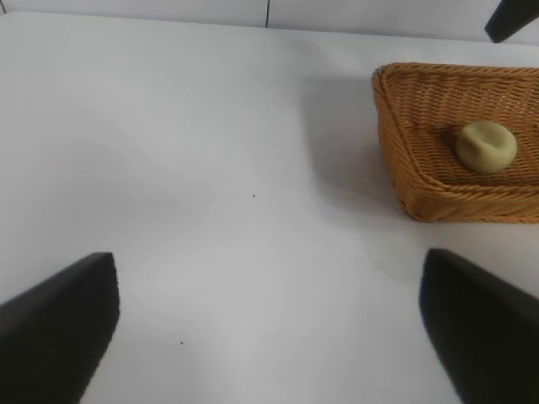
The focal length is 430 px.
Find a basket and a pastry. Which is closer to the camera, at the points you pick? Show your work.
Basket: at (438, 189), depth ≈ 36.9 cm
Pastry: at (486, 146), depth ≈ 46.9 cm
Comparison: 36.9 < 46.9
Closer: basket
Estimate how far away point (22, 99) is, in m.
0.517
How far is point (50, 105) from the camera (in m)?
0.515
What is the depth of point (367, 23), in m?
0.685
